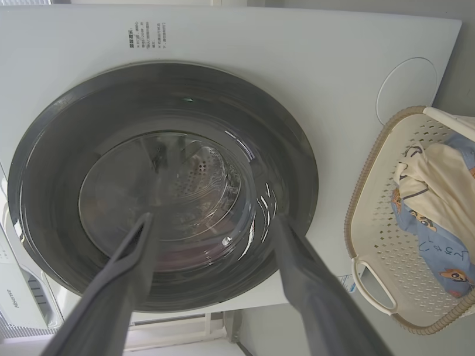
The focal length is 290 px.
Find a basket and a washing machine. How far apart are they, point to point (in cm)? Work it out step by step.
Basket: pixel (426, 308), depth ~ 43.0 cm
Washing machine: pixel (61, 101), depth ~ 34.5 cm
Gap in the image plane ~ 58.5 cm
Depth gap = 43.0 - 34.5 = 8.5 cm
Straight-line distance = sqrt(gap in the image plane**2 + depth gap**2) = sqrt(58.5**2 + 8.5**2) = 59.1 cm
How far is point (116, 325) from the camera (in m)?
0.070
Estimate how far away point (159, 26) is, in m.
0.358
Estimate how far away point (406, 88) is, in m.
0.450
